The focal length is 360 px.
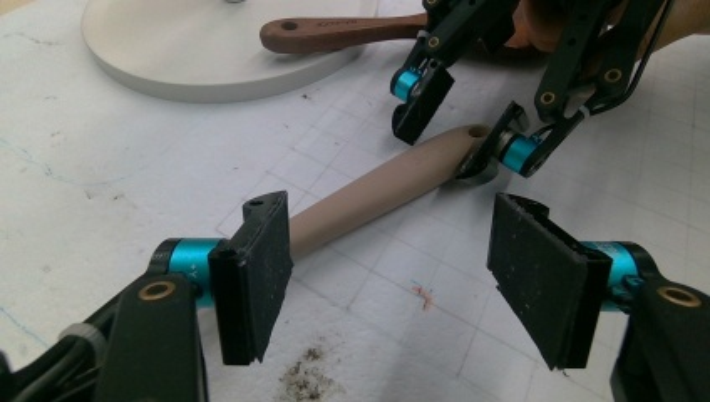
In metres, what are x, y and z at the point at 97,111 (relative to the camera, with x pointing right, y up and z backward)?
(-0.150, 0.052, -0.210)

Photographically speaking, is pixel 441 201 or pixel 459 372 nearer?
pixel 459 372

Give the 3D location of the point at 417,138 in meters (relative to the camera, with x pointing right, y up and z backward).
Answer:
(0.033, 0.033, -0.190)

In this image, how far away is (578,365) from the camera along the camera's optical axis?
0.239 ft

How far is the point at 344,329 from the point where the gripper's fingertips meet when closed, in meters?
0.053

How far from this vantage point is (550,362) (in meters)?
0.075

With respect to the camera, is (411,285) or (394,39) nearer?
(411,285)

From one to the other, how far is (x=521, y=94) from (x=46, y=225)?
0.265 meters

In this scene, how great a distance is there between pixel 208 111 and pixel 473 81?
16.4cm

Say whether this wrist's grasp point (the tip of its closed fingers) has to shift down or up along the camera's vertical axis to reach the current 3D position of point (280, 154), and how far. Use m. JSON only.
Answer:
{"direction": "up", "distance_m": 0.032}

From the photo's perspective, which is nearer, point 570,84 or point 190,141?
point 570,84

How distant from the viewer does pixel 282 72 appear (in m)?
0.215

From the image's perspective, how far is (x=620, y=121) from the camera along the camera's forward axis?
21.4cm

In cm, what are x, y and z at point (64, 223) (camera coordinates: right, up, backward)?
(-13.5, -1.1, -16.7)

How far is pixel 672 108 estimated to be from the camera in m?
0.222

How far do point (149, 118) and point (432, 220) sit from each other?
0.553 feet

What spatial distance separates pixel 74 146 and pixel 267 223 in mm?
174

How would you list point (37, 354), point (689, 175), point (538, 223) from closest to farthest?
point (538, 223), point (37, 354), point (689, 175)

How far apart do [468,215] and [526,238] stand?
88 millimetres

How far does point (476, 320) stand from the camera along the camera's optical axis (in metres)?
0.145

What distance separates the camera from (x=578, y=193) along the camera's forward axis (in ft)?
0.598

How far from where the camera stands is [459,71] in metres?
0.238

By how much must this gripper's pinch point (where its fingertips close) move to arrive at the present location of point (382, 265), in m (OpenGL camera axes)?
(0.002, -0.021, -0.045)

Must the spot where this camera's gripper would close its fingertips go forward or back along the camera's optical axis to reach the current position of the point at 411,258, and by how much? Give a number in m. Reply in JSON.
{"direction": "forward", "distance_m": 0.047}

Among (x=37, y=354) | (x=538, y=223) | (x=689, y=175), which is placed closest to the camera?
(x=538, y=223)

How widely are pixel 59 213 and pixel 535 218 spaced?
0.658 feet

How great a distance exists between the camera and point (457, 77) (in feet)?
0.767
